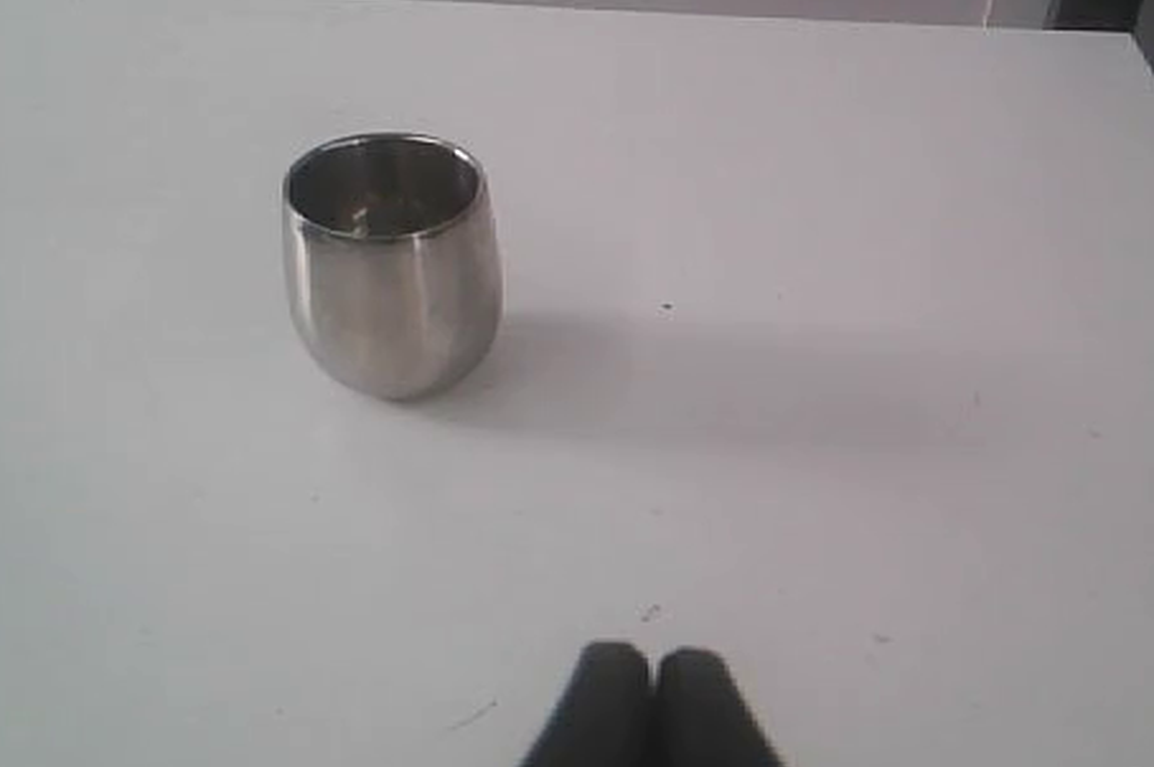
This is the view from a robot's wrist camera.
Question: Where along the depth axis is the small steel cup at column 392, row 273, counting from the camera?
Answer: I'd say 41.3 cm.

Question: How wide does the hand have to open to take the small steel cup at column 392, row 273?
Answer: About 7.2 cm across.

